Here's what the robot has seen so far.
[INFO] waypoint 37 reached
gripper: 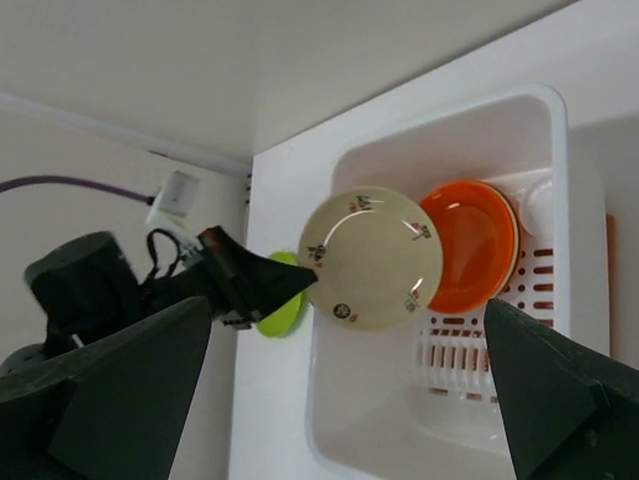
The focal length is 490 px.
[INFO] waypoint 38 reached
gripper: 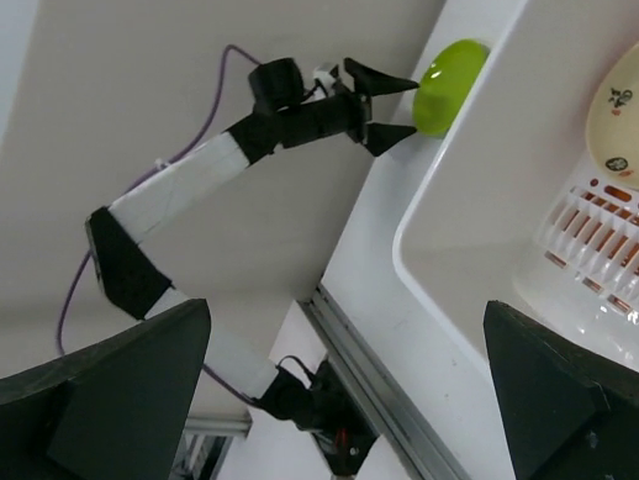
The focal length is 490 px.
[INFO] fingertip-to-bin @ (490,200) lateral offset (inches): right by 4.9
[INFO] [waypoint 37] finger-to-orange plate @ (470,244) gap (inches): 16.2
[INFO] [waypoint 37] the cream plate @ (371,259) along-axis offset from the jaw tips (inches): 9.4
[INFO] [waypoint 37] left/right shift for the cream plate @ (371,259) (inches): right by 0.5
